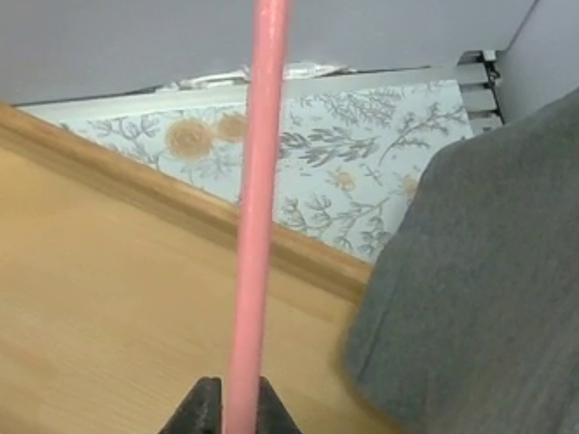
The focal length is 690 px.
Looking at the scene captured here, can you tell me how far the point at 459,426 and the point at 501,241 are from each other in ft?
0.430

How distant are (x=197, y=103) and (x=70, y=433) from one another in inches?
12.03

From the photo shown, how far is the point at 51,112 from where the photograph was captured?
60.3cm

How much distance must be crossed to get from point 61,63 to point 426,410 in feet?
1.323

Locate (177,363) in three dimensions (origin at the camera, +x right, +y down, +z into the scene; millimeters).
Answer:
(-85, 111, 507)

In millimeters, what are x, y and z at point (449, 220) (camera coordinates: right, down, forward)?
(112, 4, 497)

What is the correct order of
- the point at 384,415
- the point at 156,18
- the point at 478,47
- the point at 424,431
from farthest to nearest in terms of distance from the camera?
1. the point at 478,47
2. the point at 156,18
3. the point at 384,415
4. the point at 424,431

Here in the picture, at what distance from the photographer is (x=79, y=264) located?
528 millimetres

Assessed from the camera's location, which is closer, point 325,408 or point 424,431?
point 424,431

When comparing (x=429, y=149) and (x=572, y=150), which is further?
(x=429, y=149)

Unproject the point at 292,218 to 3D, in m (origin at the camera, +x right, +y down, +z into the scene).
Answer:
(0.001, 0.003, 0.579)

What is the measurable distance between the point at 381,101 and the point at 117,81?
236 mm

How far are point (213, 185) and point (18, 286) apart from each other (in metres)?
0.179

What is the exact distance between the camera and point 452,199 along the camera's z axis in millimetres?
498

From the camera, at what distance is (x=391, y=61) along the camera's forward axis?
2.222ft

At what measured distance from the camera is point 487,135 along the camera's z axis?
18.71 inches

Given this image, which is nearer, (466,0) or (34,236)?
(34,236)

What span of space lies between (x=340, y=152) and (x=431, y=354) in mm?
216

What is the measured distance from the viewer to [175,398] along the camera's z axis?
1.627 ft

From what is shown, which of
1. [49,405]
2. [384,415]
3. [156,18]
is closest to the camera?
[49,405]

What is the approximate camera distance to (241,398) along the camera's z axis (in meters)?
0.100

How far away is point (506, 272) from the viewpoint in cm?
42.7

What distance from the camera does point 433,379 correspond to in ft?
1.492
